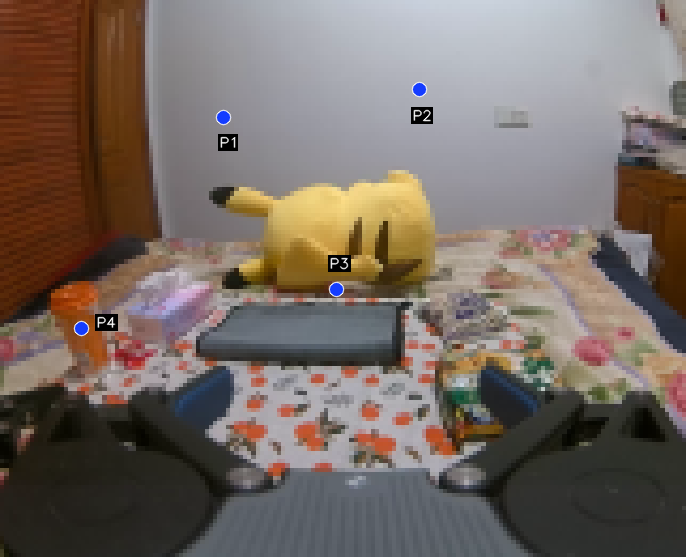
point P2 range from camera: 160.1 cm
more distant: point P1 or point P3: point P1
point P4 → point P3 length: 51.0 cm
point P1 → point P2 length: 103.4 cm
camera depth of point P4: 43.1 cm
